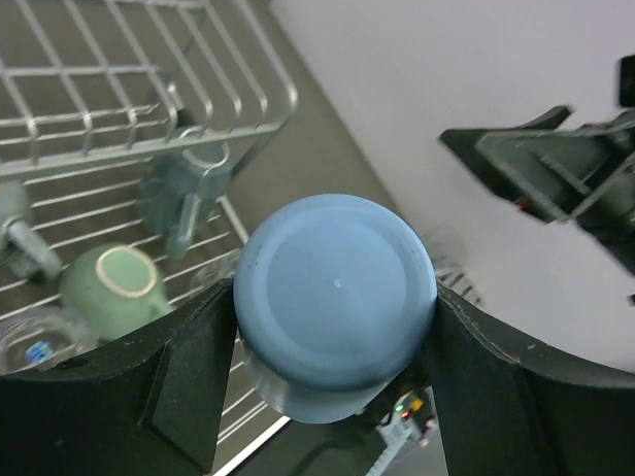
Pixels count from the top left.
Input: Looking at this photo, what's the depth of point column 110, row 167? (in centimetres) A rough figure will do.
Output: Approximately 45 cm
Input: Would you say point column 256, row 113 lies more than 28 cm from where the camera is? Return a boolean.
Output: True
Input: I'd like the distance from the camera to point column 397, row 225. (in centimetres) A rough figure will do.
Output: Approximately 12 cm
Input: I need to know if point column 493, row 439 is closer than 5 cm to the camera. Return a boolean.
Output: False
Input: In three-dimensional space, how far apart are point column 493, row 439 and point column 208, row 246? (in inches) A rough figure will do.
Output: Approximately 17 in
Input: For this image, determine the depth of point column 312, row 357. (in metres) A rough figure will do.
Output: Approximately 0.11 m
